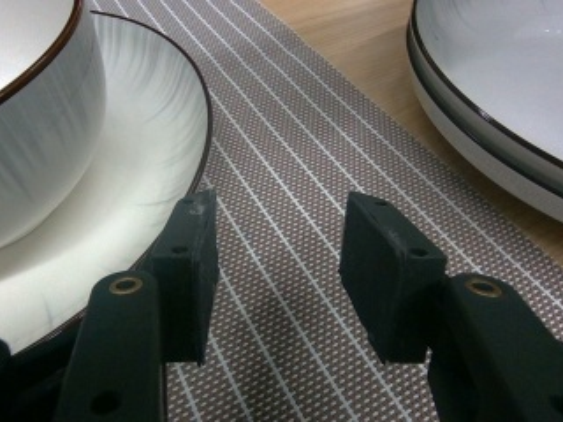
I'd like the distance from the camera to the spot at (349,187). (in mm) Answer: Looks like 155 mm.
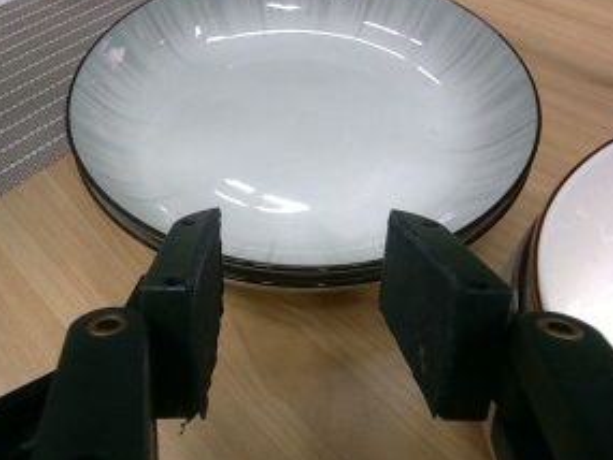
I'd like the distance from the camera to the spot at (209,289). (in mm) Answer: Looks like 86 mm.
